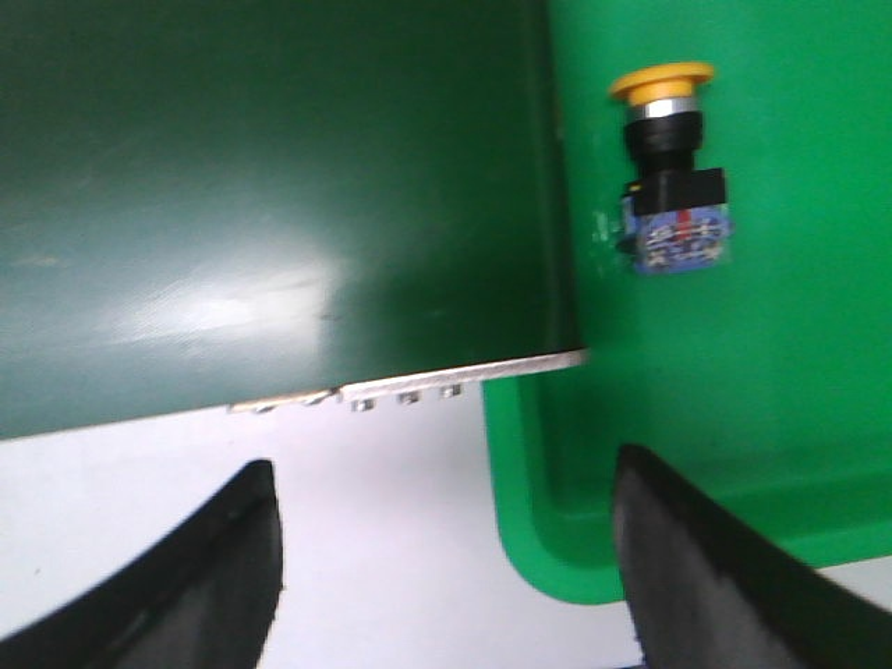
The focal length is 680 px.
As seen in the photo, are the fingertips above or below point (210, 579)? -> In the photo, the fingertips are above point (210, 579).
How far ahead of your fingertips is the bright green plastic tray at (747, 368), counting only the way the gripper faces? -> Something like 160 mm.
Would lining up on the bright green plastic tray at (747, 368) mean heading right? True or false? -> true
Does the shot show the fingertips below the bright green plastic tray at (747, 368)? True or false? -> True.
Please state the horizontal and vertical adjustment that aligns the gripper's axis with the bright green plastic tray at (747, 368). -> You'd move 125 mm to the right and 48 mm down.
